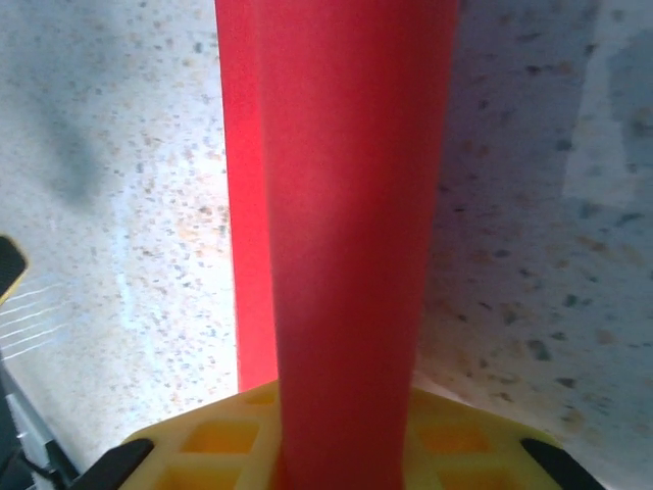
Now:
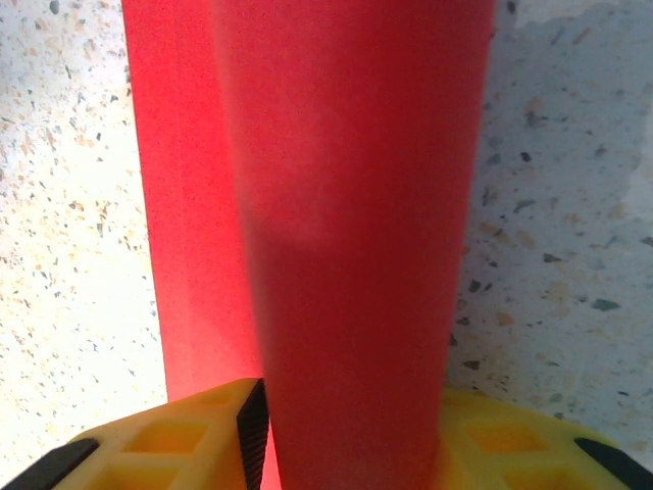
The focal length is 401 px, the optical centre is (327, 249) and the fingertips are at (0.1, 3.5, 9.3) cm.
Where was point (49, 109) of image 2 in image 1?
[189, 130]
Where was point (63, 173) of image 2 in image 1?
[197, 182]
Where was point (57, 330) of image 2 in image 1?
[185, 315]
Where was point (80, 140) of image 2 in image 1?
[210, 155]
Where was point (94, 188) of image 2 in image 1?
[220, 195]
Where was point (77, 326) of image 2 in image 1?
[200, 312]
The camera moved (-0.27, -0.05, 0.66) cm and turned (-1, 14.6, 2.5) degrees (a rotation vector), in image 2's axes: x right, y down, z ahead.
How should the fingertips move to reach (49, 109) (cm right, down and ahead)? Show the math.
Same point in image 1: (189, 130)
Lens distortion: small
Corrected for the turn = (189, 130) rotated by (1, -14.6, -2.5) degrees = (53, 115)
Parallax in y = 115 - 109 = 6 px, too small to triangulate
Depth ≈ 11.0 cm
Right of the camera ≈ -7.8 cm
Down from the camera ≈ -3.9 cm
From the fingertips = (right, down, depth) - fingertips = (-7.8, -3.9, 11.0) - (0.1, 3.5, 9.3) = (-7.9, -7.4, 1.7) cm
Would closing now pinch that exact spot? no
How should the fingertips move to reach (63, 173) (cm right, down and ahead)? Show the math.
Same point in image 1: (197, 182)
Lens distortion: small
Corrected for the turn = (197, 182) rotated by (1, -14.6, -2.5) degrees = (67, 174)
Parallax in x = 67 - 63 = 4 px, too small to triangulate
Depth ≈ 11.6 cm
Right of the camera = (x - centre x) · depth / focal length = (63 - 327) · 11.6 / 401 = -7.6 cm
Down from the camera = (y - centre y) · depth / focal length = (173 - 249) · 11.6 / 401 = -2.2 cm
From the fingertips = (right, down, depth) - fingertips = (-7.6, -2.2, 11.6) - (0.1, 3.5, 9.3) = (-7.7, -5.7, 2.3) cm
Would closing now pinch that exact spot? no
